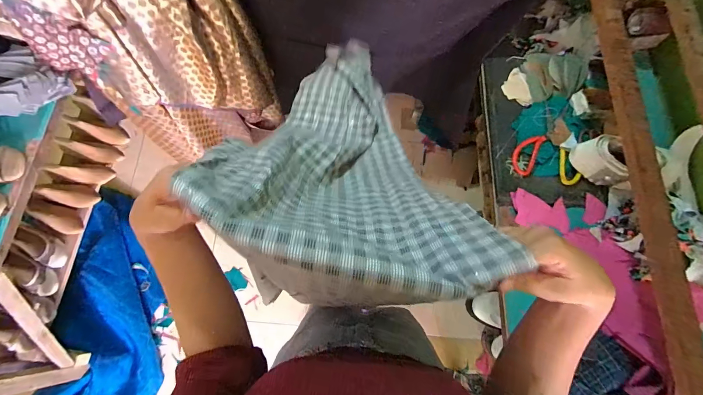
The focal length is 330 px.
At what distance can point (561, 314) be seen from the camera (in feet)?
1.060

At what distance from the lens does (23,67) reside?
79.9 centimetres

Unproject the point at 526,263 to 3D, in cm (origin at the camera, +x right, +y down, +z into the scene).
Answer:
(14.3, 5.4, 27.3)

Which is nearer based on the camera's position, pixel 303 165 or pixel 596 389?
pixel 303 165

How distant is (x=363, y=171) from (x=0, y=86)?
88.1cm

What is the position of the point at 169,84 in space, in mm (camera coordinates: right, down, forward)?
(-462, -288, 843)

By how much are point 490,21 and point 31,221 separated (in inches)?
58.73

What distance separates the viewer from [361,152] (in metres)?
0.621

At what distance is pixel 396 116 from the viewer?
1478mm

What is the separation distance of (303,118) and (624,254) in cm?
73.7

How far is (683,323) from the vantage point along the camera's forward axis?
0.466 meters

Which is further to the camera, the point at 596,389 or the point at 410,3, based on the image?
the point at 410,3

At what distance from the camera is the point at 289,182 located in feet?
1.412

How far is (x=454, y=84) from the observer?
0.995 meters

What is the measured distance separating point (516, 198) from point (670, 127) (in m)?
0.471

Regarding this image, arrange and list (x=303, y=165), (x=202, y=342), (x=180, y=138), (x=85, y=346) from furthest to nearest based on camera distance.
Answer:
(x=85, y=346)
(x=180, y=138)
(x=303, y=165)
(x=202, y=342)

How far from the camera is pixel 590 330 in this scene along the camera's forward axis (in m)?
0.316

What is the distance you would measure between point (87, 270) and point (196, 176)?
1.278 m

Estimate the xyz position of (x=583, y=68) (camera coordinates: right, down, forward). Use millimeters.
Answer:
(561, -313, 806)

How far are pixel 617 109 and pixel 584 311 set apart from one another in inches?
17.88

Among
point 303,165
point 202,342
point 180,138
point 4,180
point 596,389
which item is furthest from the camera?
point 180,138

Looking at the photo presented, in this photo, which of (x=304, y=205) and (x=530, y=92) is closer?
(x=304, y=205)

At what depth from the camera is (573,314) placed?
1.035 feet
